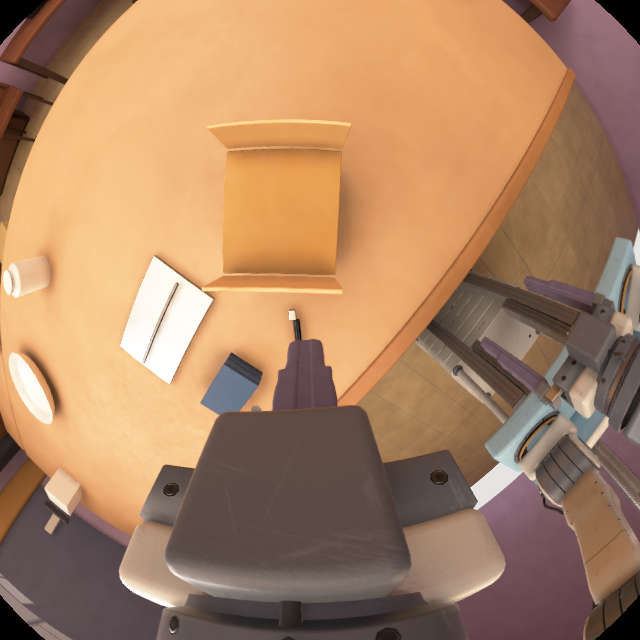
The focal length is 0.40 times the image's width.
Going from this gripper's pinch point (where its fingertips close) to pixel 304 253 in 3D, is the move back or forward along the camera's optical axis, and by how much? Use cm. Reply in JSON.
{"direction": "forward", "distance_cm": 21.2}

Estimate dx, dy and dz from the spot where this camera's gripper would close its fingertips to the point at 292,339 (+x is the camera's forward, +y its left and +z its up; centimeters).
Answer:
(39.6, 5.2, -2.3)

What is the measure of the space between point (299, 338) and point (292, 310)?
0.210ft

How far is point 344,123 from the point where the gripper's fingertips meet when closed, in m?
0.27

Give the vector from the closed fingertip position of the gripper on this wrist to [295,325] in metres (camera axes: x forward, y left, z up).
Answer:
(0.370, 0.043, 0.009)

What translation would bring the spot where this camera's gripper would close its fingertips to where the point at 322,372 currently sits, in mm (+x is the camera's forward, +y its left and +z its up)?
(-45, -10, -5)

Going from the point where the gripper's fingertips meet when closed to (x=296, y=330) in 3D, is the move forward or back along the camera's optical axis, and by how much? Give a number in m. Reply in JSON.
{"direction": "forward", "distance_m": 0.373}

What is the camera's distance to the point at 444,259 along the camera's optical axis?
1.708 feet

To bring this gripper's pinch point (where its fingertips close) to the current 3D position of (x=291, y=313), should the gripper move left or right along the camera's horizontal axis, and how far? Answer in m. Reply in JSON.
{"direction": "left", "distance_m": 0.050}

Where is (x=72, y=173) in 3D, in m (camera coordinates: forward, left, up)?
(0.376, 0.689, 0.408)

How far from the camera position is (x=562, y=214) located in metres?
1.33

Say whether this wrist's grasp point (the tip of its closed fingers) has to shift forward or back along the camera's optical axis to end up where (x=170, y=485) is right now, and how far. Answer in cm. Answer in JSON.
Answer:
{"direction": "back", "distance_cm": 11.9}

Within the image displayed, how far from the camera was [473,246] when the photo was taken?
503 millimetres

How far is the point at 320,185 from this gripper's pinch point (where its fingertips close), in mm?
286

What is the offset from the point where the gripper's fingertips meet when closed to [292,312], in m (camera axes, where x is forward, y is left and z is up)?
(0.361, 0.048, 0.036)

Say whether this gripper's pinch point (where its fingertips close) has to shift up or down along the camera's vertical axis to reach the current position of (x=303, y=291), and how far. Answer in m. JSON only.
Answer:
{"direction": "up", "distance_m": 0.055}

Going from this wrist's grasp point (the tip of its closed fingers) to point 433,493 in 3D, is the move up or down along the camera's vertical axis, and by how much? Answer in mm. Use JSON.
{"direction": "down", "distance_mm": 19}

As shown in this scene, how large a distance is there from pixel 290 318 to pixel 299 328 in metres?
0.03

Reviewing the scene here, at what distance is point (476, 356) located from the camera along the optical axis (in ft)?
2.54
